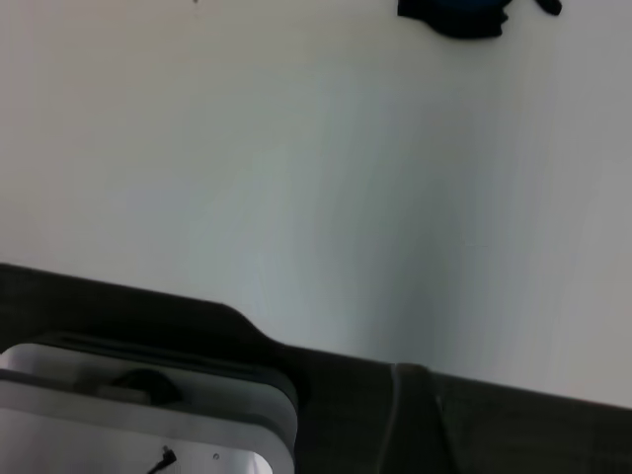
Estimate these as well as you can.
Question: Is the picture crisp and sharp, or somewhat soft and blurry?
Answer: The picture is somewhat soft and blurry.

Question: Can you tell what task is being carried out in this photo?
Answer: No clear task can be made out, as the view is mostly an empty pale surface.

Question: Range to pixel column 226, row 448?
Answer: 78.1 centimeters

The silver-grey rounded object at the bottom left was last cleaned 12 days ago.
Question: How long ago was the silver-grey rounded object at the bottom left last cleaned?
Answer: 12 days ago

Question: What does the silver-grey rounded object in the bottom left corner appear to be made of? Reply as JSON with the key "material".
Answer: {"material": "metal or plastic"}

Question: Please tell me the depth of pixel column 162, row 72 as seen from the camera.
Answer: 49.0 centimeters

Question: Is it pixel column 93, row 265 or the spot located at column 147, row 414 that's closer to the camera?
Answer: pixel column 93, row 265

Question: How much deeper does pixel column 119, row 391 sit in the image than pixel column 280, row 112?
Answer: 32.2 centimeters

